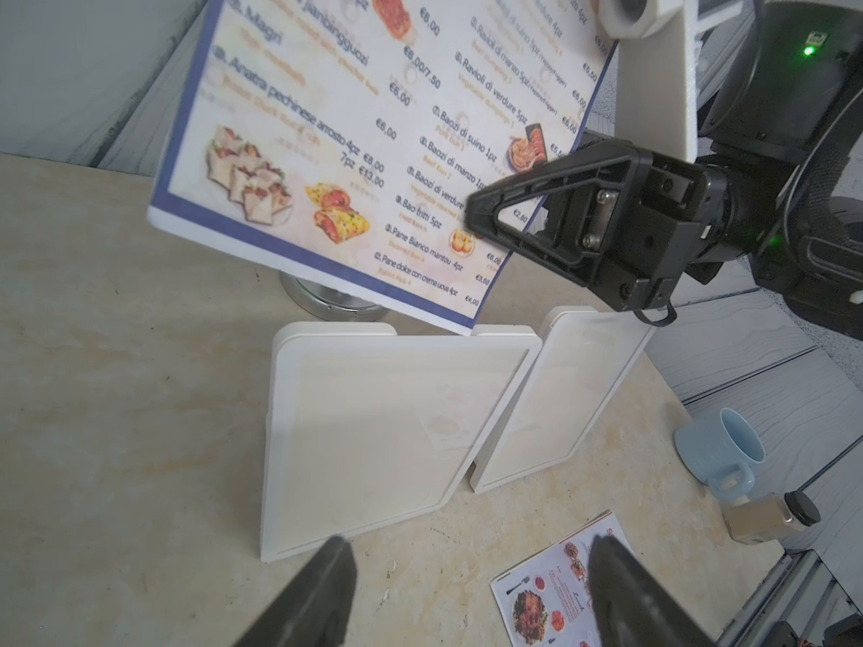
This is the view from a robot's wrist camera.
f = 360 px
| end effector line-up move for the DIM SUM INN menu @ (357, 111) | Left: 3.7cm, up: 9.9cm. |
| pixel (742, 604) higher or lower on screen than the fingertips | Lower. |
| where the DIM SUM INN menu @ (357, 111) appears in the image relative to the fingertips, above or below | Above. |
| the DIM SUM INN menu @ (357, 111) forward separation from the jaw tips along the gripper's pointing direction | 8.6cm. |
